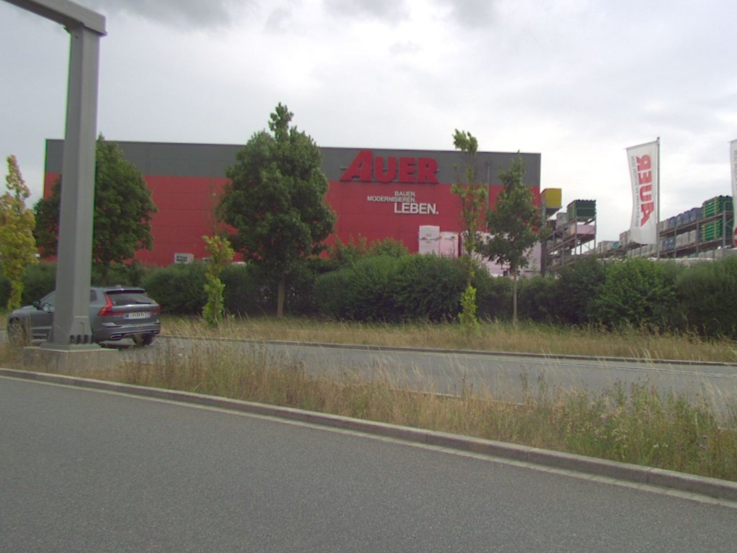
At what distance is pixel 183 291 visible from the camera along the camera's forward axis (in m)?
31.1

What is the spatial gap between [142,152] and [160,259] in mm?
7457

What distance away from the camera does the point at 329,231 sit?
29.7m

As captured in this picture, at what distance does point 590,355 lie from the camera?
1255 centimetres

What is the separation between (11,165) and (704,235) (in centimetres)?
3235

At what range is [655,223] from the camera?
22699mm

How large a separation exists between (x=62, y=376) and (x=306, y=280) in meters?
18.2

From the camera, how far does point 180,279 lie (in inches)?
1238

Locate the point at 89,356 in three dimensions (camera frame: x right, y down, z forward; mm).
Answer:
(-5064, 1424, 11721)

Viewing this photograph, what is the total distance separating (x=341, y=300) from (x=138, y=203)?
15.0 m

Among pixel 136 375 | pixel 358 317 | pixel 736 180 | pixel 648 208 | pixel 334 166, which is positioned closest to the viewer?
pixel 136 375

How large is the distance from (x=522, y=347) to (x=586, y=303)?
7748 mm

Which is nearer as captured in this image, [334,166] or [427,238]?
[427,238]

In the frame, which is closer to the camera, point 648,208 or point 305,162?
point 648,208

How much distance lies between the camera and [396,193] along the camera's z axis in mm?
42892

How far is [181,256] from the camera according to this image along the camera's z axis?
43217 millimetres

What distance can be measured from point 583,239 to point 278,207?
1646 cm

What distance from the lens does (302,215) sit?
93.0 feet

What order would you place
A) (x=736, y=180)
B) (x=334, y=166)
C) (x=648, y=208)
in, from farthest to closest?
(x=334, y=166), (x=648, y=208), (x=736, y=180)

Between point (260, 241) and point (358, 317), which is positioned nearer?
point (358, 317)

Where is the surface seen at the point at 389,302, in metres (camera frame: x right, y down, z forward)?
(0.93, 1.03, 25.17)

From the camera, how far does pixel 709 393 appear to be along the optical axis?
8377mm

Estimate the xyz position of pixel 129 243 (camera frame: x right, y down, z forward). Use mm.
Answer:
(-12366, -1672, 33292)
